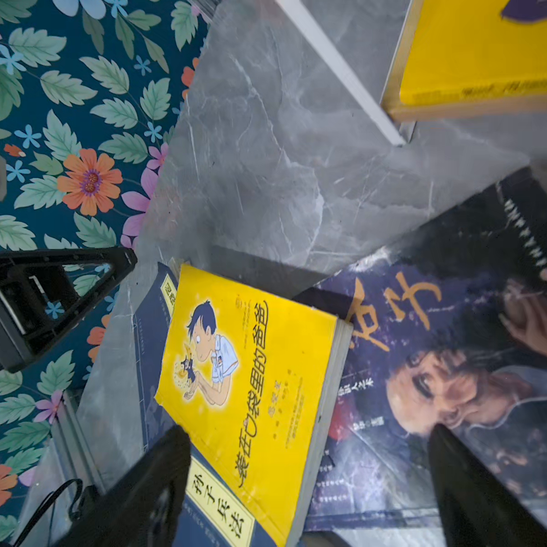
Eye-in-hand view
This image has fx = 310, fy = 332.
Input: In a copy of this image mirrored top-to-bottom, is the yellow book at (255, 352) to the right or left of the dark purple book at (495, 346)?
Output: left
Input: Stretching a string straight from the camera to each, which of the yellow book at (255, 352) or the dark purple book at (495, 346) needs more string?
Output: the yellow book
Input: To keep the dark purple book at (495, 346) in the shot while discarding one half, right or left, which half goes?
Output: left
Input: Ranking the objects by how close they appear to the image's bottom edge, closest first, does the yellow label at (209, 494) rank above the dark purple book at (495, 346)?
Output: yes
Input: If this photo were flipped upside down, would the yellow label at (209, 494) appear below the yellow book at (255, 352)?
Output: no
Input: Pulled directly away from the camera, would the dark purple book at (495, 346) lead the way ahead of the yellow book at (255, 352)?
Output: no
